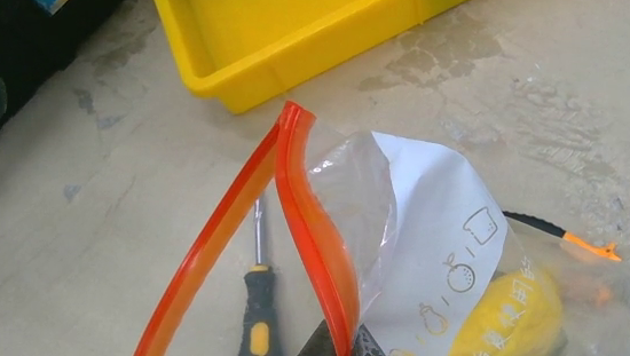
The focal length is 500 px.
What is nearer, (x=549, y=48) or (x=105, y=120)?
(x=549, y=48)

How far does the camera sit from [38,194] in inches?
17.99

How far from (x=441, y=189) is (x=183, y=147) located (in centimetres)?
32.1

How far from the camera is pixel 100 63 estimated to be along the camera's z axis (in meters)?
0.502

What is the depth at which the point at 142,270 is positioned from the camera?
395 millimetres

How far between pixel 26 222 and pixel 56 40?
0.172 metres

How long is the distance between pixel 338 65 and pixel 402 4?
0.073 m

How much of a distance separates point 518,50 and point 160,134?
0.305 metres

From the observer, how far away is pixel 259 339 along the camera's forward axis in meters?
0.320

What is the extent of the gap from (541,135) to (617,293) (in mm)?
122

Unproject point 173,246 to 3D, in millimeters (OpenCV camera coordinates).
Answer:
(-110, 54, 396)

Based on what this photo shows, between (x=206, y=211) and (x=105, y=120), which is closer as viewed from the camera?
(x=206, y=211)

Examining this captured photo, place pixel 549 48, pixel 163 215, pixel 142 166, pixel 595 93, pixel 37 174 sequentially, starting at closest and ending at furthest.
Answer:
pixel 595 93 → pixel 549 48 → pixel 163 215 → pixel 142 166 → pixel 37 174

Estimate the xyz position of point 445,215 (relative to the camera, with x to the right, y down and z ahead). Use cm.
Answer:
(4.0, 1.2, 15.1)

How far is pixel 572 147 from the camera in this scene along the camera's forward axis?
34.0 cm

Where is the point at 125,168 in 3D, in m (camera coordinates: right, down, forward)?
(-0.163, -0.007, 0.441)

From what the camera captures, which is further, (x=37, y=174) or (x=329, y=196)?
(x=37, y=174)

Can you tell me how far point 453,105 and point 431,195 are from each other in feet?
0.814

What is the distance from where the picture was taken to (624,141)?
331 mm

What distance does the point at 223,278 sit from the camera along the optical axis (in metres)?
0.373

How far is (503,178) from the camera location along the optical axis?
13.57 inches

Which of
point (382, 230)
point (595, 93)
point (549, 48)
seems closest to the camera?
point (382, 230)

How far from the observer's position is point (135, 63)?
48.9 cm
